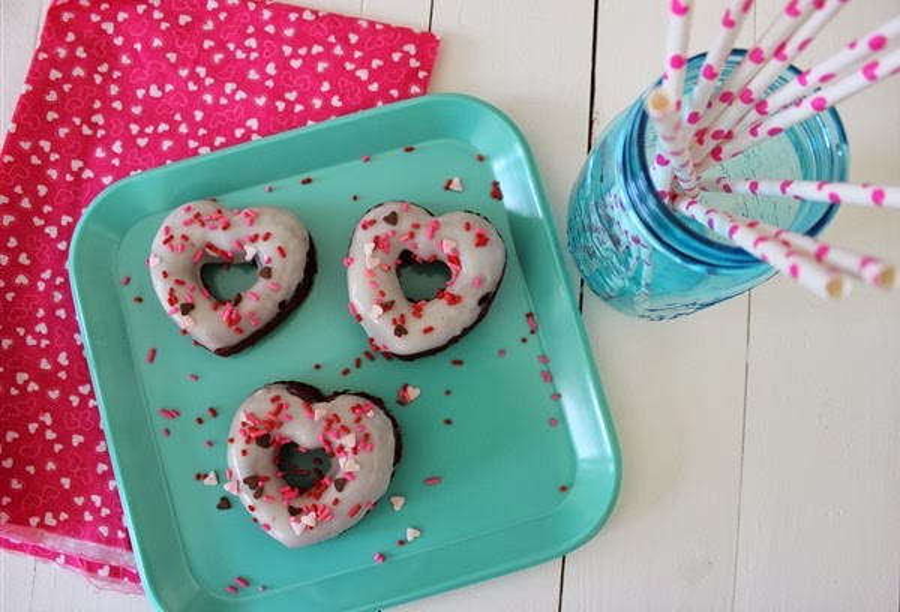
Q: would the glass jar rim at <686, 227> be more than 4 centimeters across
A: yes
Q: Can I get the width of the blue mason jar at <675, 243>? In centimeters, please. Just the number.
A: 8.6
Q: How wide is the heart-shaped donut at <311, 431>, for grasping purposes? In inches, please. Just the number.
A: 3.0
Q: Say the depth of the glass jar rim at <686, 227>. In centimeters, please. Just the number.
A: 47.2
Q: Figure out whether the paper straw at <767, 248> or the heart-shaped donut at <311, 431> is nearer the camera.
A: paper straw
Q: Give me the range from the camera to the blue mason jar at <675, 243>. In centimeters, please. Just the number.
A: 48.0
